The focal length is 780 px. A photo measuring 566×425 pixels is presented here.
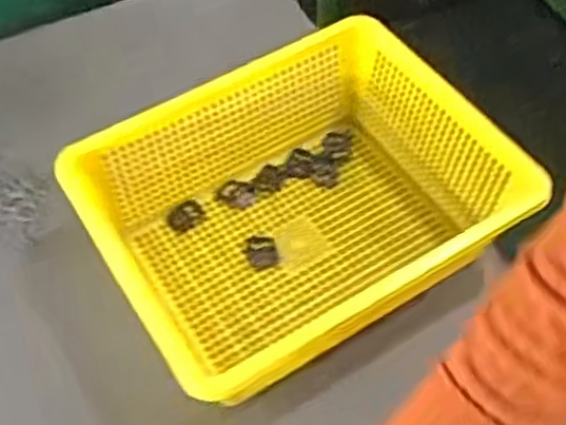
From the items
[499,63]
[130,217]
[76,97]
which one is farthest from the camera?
[499,63]

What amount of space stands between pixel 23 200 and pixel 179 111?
0.18 metres

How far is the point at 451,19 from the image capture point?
1.98m

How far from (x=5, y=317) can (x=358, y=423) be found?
303 millimetres

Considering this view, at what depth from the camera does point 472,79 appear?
2.13 m

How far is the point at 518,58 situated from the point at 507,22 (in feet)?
0.37

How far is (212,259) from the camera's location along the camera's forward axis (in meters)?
0.65

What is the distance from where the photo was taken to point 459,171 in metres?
0.65

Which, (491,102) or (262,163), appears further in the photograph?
(491,102)

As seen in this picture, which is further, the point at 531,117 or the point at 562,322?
the point at 531,117

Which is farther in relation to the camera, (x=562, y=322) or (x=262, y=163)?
(x=262, y=163)

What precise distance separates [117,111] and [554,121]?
1699 millimetres

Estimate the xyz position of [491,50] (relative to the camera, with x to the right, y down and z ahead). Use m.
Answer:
(0.559, -0.435, 2.090)

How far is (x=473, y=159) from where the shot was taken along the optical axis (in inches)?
24.87

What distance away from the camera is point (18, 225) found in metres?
0.68

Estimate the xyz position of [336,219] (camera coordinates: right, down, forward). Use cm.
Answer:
(4.7, 0.6, 67.9)

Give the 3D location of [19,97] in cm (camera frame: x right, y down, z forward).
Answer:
(-27.6, -12.0, 80.5)

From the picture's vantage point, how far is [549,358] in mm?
370

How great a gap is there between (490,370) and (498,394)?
12 mm

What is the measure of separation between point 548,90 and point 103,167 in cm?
182.5

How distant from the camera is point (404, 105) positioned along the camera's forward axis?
0.68 meters

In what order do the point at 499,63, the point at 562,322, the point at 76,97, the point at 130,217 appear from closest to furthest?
the point at 562,322, the point at 130,217, the point at 76,97, the point at 499,63

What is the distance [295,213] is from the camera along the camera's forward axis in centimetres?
68.7
